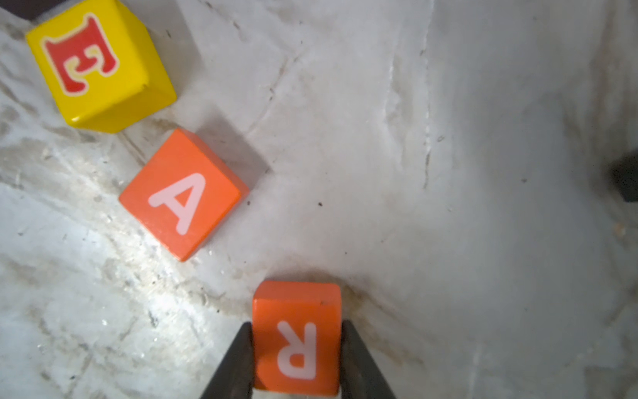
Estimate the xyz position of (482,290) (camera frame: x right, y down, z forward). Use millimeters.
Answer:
(62, 32, 108)

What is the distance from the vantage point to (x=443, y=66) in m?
0.098

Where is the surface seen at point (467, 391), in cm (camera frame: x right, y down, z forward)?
(5.8, 7.0, 11.1)

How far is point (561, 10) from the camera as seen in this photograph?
100 mm

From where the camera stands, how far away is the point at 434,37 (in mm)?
97

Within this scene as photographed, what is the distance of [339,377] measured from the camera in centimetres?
8.9

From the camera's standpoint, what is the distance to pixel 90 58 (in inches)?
2.72

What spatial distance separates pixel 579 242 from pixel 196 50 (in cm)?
16.0

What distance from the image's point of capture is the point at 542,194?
106 millimetres

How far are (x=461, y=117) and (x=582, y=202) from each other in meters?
0.056

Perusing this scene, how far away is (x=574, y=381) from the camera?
0.115m

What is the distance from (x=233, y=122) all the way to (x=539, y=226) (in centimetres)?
12.2

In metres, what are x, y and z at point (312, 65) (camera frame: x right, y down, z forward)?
(-0.003, -0.046, 0.094)

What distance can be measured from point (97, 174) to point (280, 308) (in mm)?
82

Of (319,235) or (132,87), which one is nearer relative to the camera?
(132,87)

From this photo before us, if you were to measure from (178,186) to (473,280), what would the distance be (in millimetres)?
112

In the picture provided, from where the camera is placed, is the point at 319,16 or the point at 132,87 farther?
the point at 319,16

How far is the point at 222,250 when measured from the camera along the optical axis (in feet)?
0.318

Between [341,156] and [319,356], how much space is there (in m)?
0.064

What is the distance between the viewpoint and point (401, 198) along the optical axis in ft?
0.333
